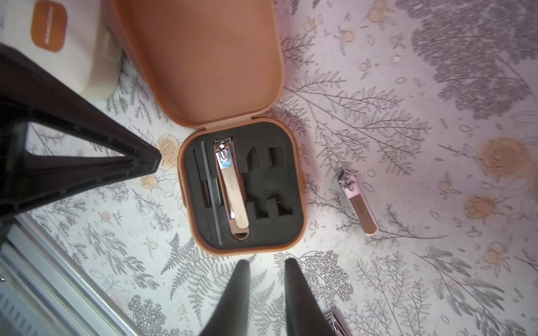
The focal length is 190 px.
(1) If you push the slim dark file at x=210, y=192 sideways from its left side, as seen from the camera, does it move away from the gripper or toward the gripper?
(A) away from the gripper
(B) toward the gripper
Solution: (B) toward the gripper
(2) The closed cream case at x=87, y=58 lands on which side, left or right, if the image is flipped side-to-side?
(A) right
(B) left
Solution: (A) right
